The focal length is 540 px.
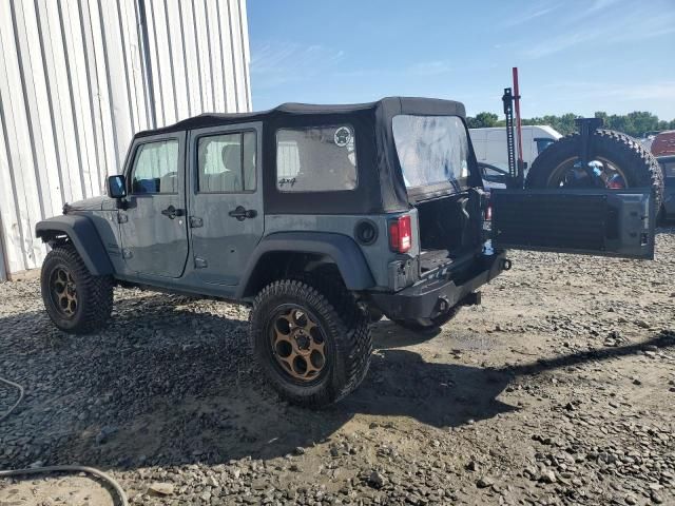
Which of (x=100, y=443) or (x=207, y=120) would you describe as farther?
(x=207, y=120)

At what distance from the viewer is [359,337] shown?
3.50 m

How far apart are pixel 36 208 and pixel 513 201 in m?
7.25

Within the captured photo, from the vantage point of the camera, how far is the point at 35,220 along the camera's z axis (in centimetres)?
830

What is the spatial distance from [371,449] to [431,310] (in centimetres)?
93

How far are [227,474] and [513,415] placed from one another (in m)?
1.85

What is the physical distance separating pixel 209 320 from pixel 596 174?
4.05 meters

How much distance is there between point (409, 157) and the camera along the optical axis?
3932mm

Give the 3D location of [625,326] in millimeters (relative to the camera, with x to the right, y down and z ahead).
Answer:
(2709, 688, 5082)

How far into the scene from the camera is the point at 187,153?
171 inches

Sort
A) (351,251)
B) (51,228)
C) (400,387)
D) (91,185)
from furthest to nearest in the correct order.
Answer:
(91,185)
(51,228)
(400,387)
(351,251)

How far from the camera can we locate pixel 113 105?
9.41 m

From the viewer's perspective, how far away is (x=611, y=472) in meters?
2.88

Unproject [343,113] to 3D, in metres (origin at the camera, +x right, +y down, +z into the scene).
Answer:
(0.04, -0.90, 3.47)

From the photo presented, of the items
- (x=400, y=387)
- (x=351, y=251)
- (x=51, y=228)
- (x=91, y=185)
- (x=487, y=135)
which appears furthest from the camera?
(x=487, y=135)

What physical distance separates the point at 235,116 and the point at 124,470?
8.15 feet

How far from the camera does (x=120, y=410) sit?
12.5 feet

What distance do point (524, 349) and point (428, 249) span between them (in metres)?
1.25

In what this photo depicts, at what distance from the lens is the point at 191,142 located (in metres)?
4.31

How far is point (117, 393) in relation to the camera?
4.06 metres

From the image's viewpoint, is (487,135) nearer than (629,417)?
No

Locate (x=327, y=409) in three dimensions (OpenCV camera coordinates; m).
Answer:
(-0.07, 1.07, 3.71)
